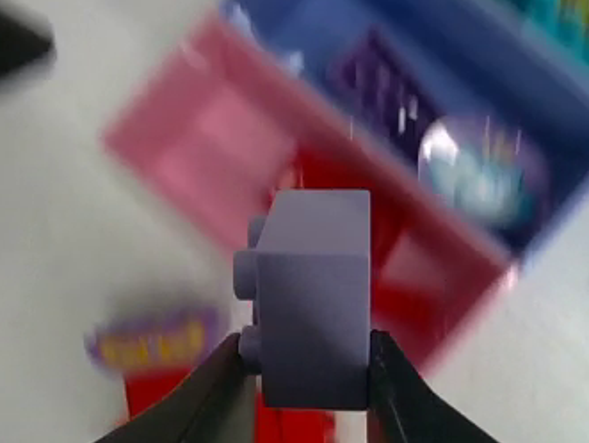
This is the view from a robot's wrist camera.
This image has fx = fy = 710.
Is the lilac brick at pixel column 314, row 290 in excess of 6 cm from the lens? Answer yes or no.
Yes
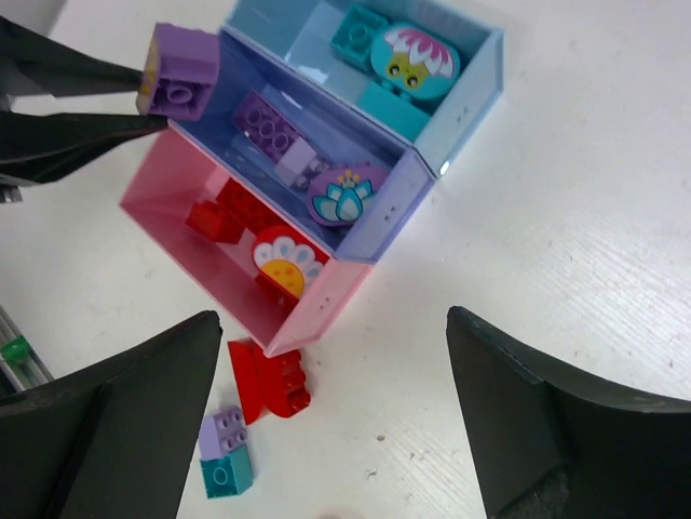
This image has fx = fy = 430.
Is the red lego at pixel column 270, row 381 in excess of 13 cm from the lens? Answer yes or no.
Yes
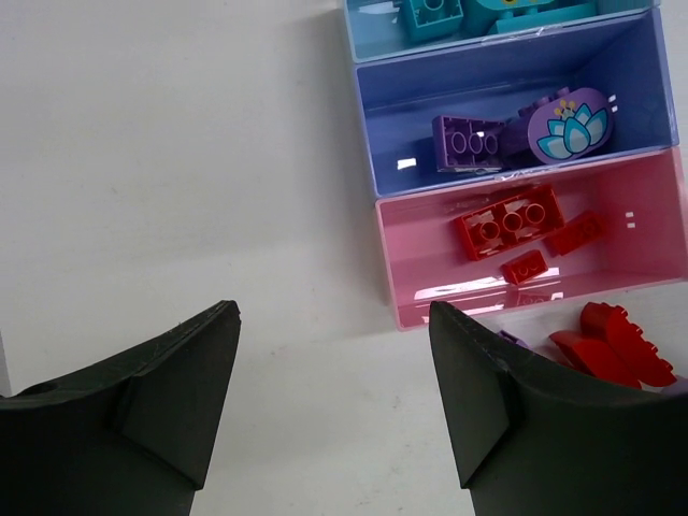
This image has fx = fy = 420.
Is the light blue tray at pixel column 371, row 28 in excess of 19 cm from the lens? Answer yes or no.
Yes
